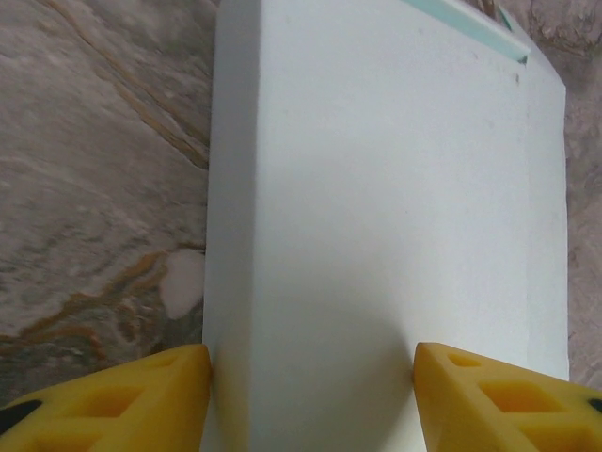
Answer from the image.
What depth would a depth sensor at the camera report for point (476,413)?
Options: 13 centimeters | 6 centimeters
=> 6 centimeters
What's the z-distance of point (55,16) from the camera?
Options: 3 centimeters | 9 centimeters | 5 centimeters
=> 9 centimeters
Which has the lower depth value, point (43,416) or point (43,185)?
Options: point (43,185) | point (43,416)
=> point (43,416)
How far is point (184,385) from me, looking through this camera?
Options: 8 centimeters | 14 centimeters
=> 8 centimeters
